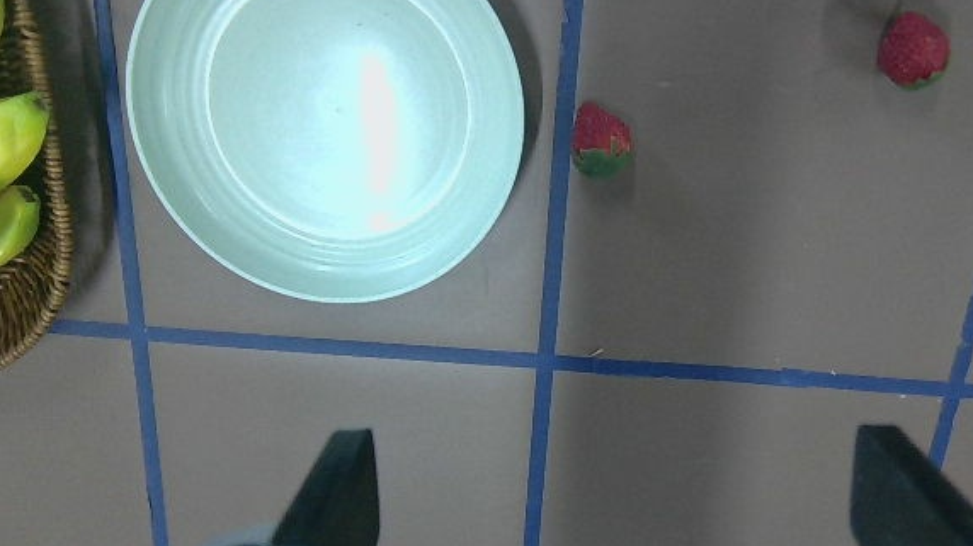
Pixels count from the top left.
**Question:** Determine the displacement, expressed in the gripper frame, that brings the fingertips to the plate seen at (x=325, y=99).
**Answer:** 136 mm left / 63 mm up / 264 mm forward

